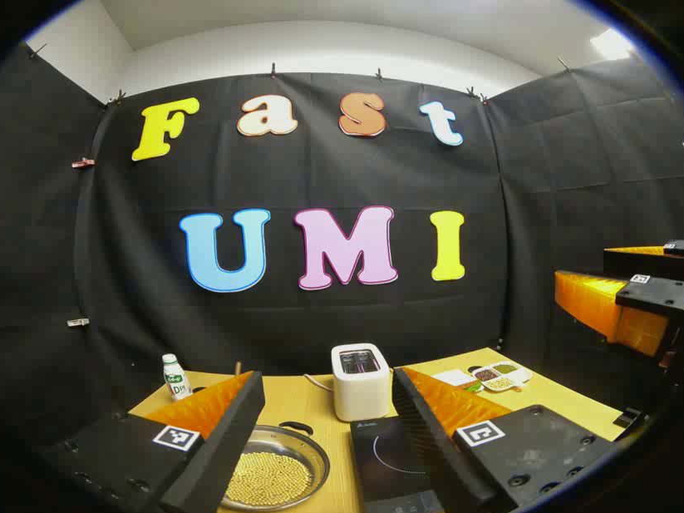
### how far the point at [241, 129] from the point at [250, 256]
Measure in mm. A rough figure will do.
585

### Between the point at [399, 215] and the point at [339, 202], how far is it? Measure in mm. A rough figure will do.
233

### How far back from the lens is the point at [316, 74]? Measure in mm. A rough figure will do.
944

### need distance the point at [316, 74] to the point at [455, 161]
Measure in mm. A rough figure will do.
769

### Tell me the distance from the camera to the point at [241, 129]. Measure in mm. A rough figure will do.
898

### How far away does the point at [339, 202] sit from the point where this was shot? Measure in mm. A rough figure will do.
950

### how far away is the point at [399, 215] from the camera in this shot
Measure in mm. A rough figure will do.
978

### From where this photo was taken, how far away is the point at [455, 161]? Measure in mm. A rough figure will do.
1013

